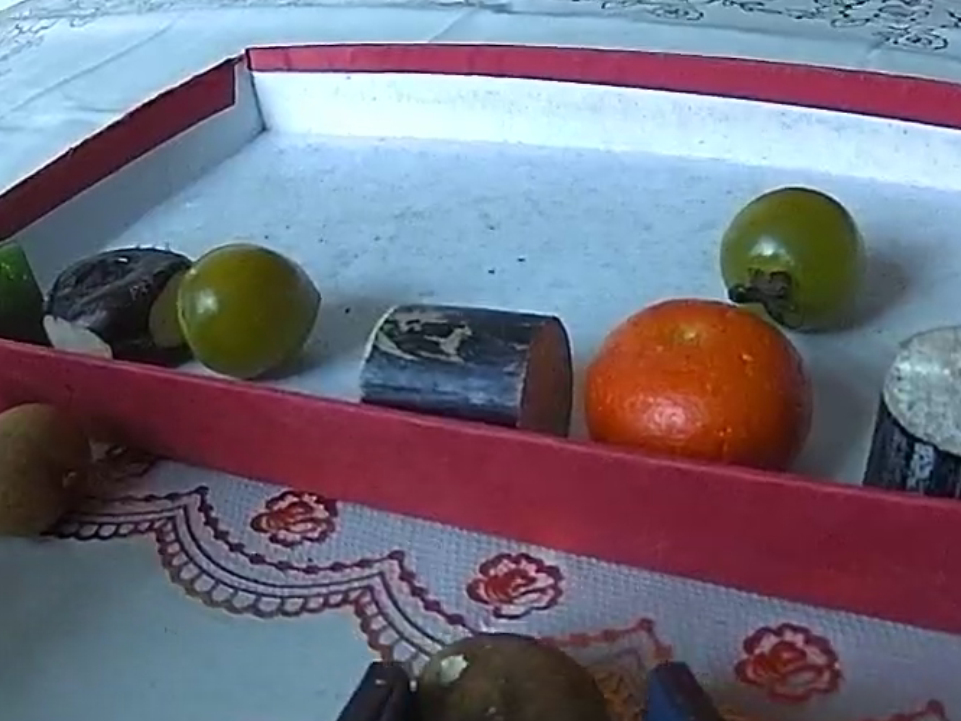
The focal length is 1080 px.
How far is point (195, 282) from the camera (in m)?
0.250
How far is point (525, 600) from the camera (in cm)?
19.6
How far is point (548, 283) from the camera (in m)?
0.286
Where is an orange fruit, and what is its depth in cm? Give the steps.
Position in the image: (690, 376)
Opposite edges: (590, 364), (810, 393)
Size in pixels = sqrt((810 - 590)^2 + (393 - 364)^2) = 222 px
Real size ≈ 4.2 cm
Depth = focal length * real size / size in pixels = 1080 * 4.2 / 222 = 20.4 cm
